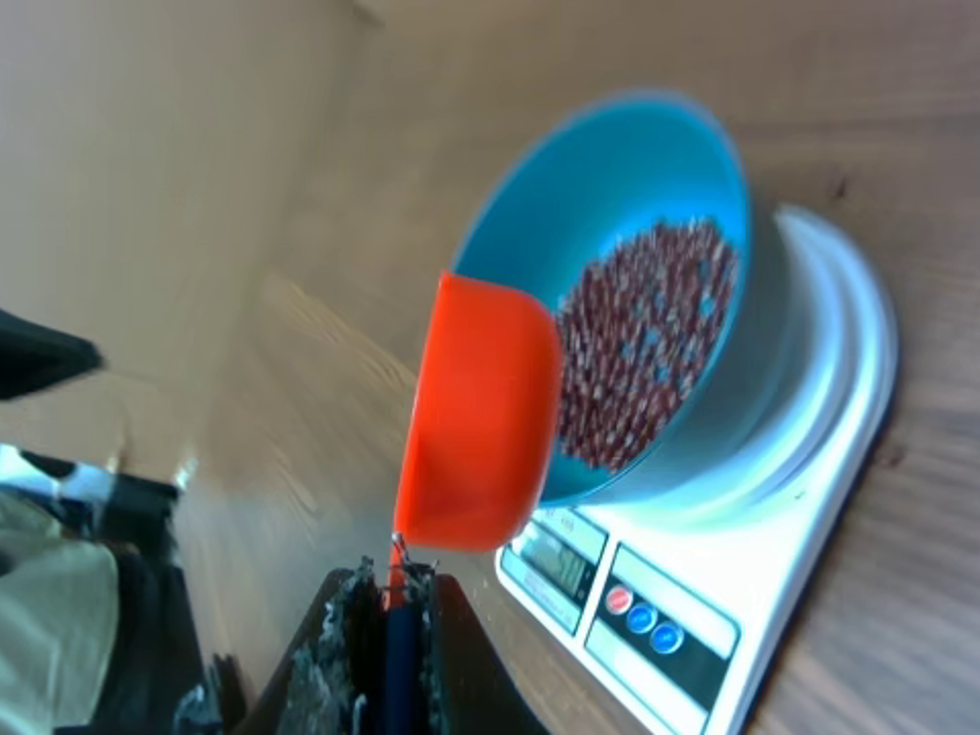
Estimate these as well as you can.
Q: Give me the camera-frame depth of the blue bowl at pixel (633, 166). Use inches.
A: 11.4 in
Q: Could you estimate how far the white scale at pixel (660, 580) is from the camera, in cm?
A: 27.9 cm
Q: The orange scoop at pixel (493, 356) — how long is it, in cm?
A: 5.7 cm
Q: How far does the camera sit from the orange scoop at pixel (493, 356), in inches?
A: 5.2 in
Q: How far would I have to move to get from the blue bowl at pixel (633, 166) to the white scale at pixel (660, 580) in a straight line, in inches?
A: 7.0 in
